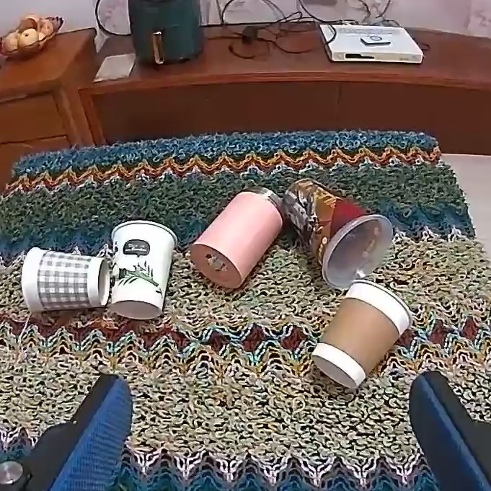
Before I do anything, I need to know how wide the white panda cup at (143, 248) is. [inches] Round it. Around 2 inches.
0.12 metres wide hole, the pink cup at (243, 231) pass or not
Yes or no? Yes.
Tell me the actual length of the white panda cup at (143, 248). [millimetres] Around 102 millimetres.
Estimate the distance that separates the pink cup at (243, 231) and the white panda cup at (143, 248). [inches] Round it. Around 4 inches.
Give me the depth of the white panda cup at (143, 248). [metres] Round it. Around 0.44 metres.
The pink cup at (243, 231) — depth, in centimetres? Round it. Around 46 centimetres.
